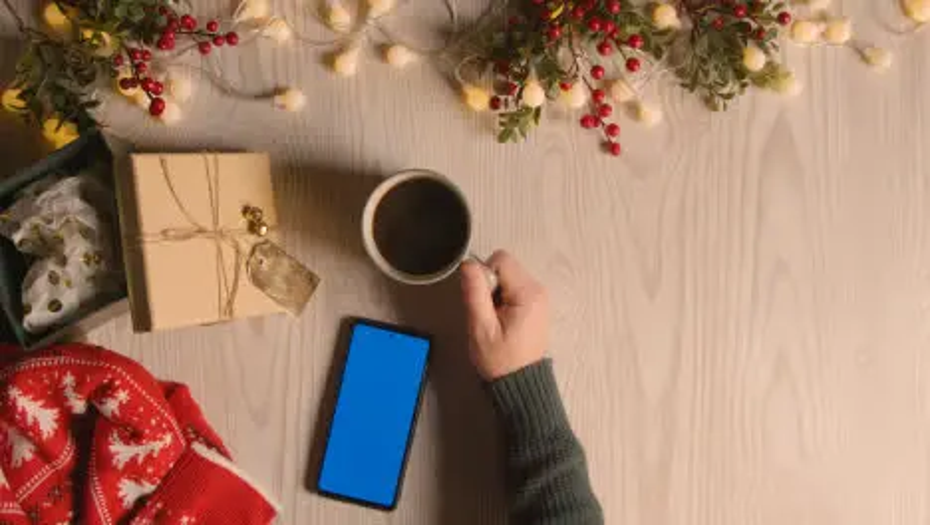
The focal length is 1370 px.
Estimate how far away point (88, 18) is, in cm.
111.2
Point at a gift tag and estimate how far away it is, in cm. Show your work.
Pixel: (281, 277)
Endpoints: (253, 249), (307, 301)
Span in the image = sqrt((307 - 253)^2 + (301 - 249)^2) = 75 px
Physical span ≈ 6.1 cm
Depth = focal length * physical span / span in the image = 1370 * 6.1 / 75 = 111.4 cm
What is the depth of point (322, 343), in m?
1.168
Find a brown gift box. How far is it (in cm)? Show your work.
Pixel: (193, 237)
Endpoints: (181, 325), (205, 154)
Span in the image = sqrt((205 - 181)^2 + (325 - 154)^2) = 173 px
Physical span ≈ 13.5 cm
Depth = focal length * physical span / span in the image = 1370 * 13.5 / 173 = 106.9 cm
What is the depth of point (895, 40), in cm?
117.8
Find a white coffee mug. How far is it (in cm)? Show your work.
Pixel: (386, 263)
Endpoints: (374, 191), (495, 289)
Span in the image = sqrt((495 - 374)^2 + (289 - 191)^2) = 156 px
Physical span ≈ 12.4 cm
Depth = focal length * physical span / span in the image = 1370 * 12.4 / 156 = 108.9 cm
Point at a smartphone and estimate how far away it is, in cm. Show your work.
Pixel: (374, 414)
Endpoints: (356, 502), (394, 327)
Span in the image = sqrt((394 - 356)^2 + (502 - 327)^2) = 179 px
Physical span ≈ 15.2 cm
Depth = focal length * physical span / span in the image = 1370 * 15.2 / 179 = 116.3 cm
